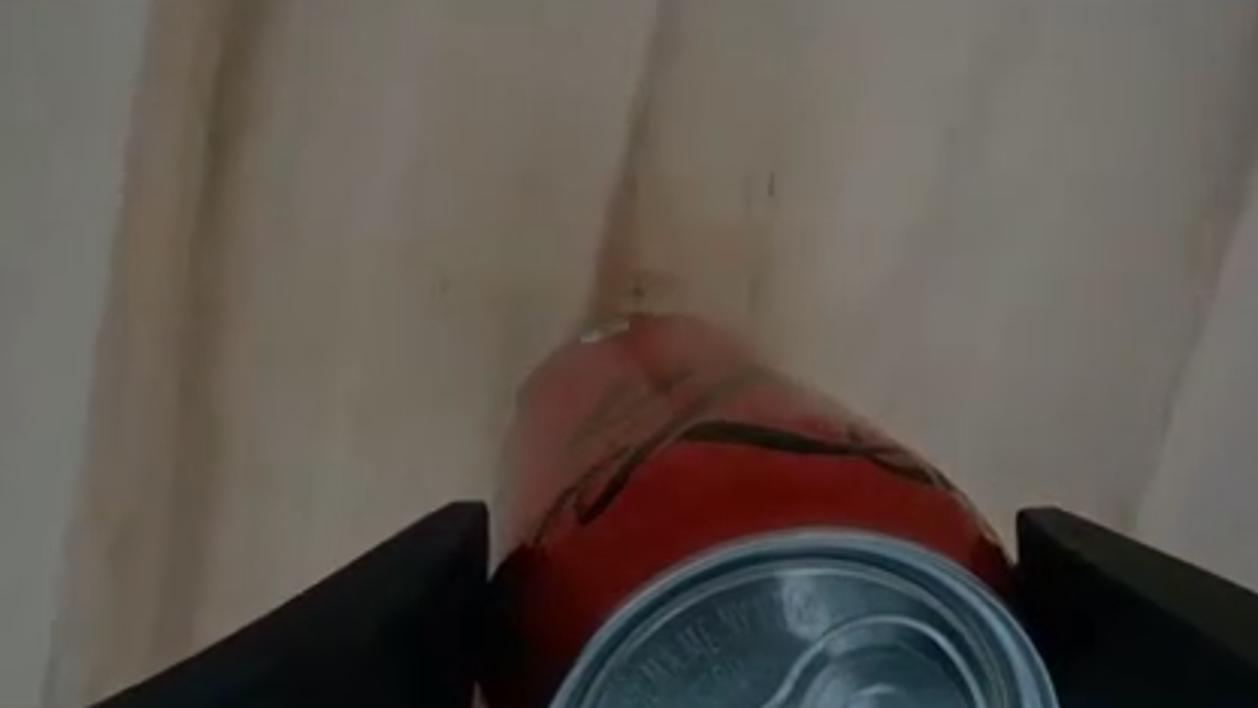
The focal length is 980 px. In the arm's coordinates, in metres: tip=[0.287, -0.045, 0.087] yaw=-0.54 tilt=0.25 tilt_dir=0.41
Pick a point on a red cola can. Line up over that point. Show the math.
Red cola can: pixel (751, 636)
Where the gripper would land: (774, 559)
Error right in the image: about -0.008 m
Error up in the image: about 0.001 m
Image right, in the arm's axes = (cos(yaw), sin(yaw)) = (cos(-0.54), sin(-0.54)) = (0.858, -0.514)
Image up, in the arm's axes = (-sin(yaw), cos(yaw)) = (0.514, 0.858)
Move = error right * image right + error up * image up = -0.008 * (0.858, -0.514) + 0.001 * (0.514, 0.858) = (-0.006, 0.005) m
Goal = tip + move = (0.287, -0.045) + (-0.006, 0.005) = (0.281, -0.040) m
Length of the move = sqrt((-0.006)^2 + 0.005^2) = 0.008 m
Lined up before the move (within 0.02 m)? 0.008 < 0.02, so yes
